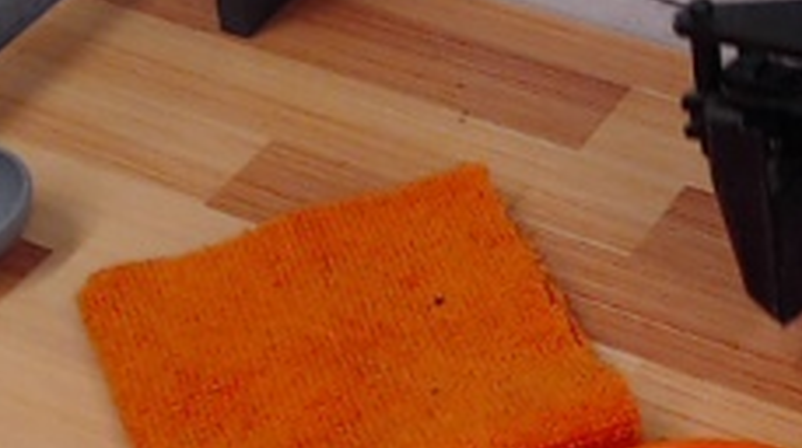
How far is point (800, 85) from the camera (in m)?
0.457
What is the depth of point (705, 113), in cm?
45.0
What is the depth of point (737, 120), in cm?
44.5
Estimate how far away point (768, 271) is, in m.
0.464
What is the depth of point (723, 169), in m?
0.454
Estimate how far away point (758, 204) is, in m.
0.454
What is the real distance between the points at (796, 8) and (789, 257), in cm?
5.5
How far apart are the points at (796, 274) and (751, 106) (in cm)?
4.4
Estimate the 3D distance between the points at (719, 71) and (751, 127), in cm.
2.1
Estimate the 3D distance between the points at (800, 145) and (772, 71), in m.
0.017
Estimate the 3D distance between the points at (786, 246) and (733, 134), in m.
0.031
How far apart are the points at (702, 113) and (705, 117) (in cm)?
1.1
